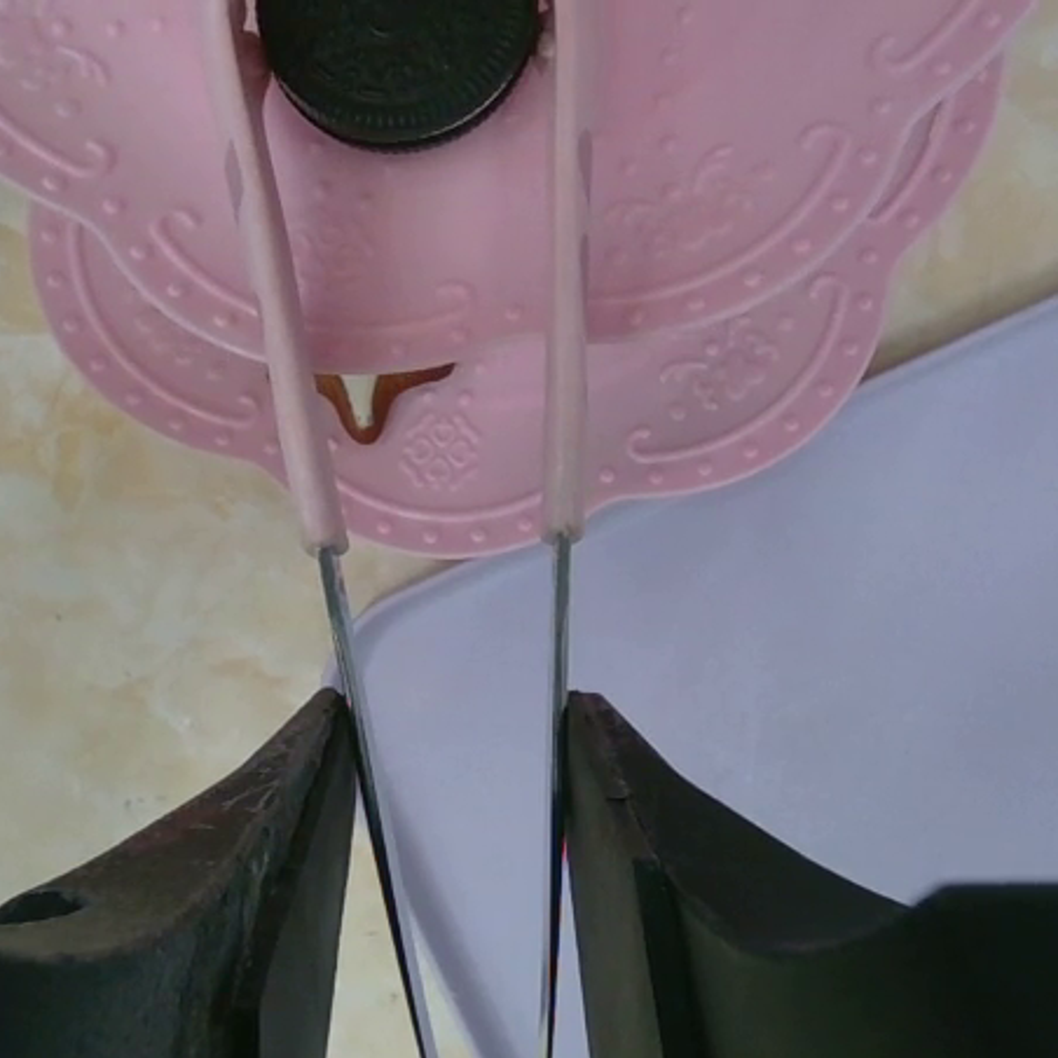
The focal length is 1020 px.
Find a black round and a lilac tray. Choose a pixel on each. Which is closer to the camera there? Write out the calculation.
Black round: pixel (399, 71), depth ≈ 16.3 cm
Lilac tray: pixel (916, 637), depth ≈ 28.7 cm
Compare the depths: 16.3 < 28.7
Closer to the camera: black round
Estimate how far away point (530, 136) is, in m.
0.169
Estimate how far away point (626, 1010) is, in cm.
8.4
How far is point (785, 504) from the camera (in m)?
0.283
